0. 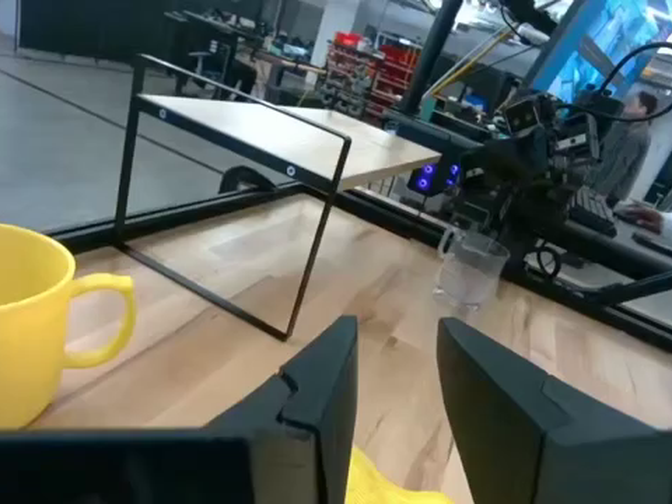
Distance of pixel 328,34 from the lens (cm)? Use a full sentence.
Relative to the camera, pixel 328,34 sits at a depth of 438.5 centimeters.
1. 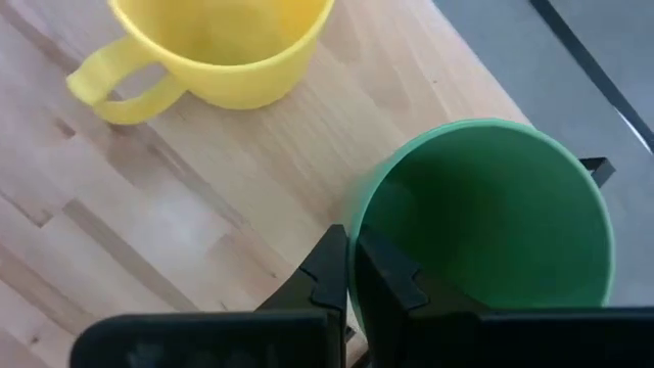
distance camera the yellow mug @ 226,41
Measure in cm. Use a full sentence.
In camera coordinates, the yellow mug @ 226,41 has a depth of 20.6 centimeters.
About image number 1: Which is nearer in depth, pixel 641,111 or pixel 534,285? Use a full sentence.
Of pixel 534,285 and pixel 641,111, the one nearer the lens is pixel 534,285.
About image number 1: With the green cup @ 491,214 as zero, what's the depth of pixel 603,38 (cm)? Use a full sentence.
Measured from the camera, pixel 603,38 sits behind the green cup @ 491,214 by 136.8 centimeters.
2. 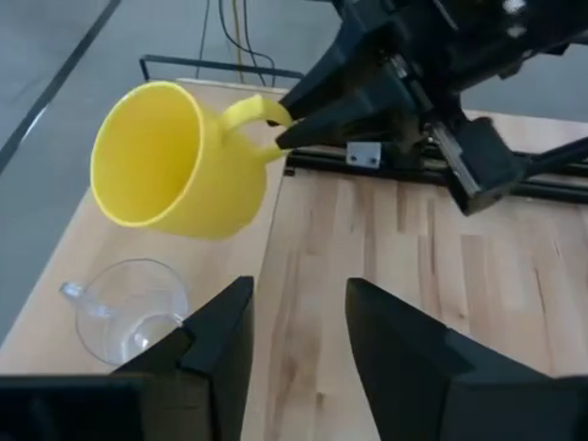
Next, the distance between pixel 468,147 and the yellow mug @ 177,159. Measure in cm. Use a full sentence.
Between pixel 468,147 and the yellow mug @ 177,159, the distance is 17.2 centimeters.
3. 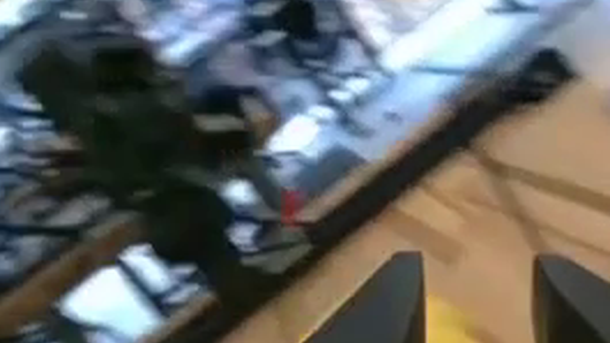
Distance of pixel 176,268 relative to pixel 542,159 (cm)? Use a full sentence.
The vector from pixel 542,159 to pixel 176,268 has a length of 53.5 centimeters.
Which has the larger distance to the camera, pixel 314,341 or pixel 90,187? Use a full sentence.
Comparing pixel 314,341 with pixel 90,187, the object at greater depth is pixel 90,187.
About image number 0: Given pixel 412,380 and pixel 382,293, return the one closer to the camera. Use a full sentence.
Of pixel 412,380 and pixel 382,293, the lower depth value goes to pixel 412,380.
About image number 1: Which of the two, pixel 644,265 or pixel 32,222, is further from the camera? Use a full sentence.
Comparing pixel 32,222 and pixel 644,265, the more distant object is pixel 644,265.
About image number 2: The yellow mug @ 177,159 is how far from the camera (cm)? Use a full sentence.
The camera sees the yellow mug @ 177,159 at a depth of 25.8 centimeters.
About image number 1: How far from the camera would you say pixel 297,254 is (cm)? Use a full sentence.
Pixel 297,254 lies at roughly 36.1 centimeters from the camera.
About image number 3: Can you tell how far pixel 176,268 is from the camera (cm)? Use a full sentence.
Along the camera's viewing axis, pixel 176,268 is 78.2 centimeters out.
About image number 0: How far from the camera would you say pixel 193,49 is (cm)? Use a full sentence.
Pixel 193,49 has a depth from the camera of 447.6 centimeters.
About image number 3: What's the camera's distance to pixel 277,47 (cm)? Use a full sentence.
Pixel 277,47 is at a depth of 480.4 centimeters.
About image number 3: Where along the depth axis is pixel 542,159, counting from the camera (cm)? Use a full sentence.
Along the camera's viewing axis, pixel 542,159 is 30.9 centimeters out.
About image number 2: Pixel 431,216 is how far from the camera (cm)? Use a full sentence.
The range from the camera to pixel 431,216 is 58.3 centimeters.
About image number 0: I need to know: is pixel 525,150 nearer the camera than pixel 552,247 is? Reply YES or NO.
YES
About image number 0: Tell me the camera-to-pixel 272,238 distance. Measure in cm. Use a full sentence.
From where the picture was taken, pixel 272,238 is about 60.4 centimeters away.
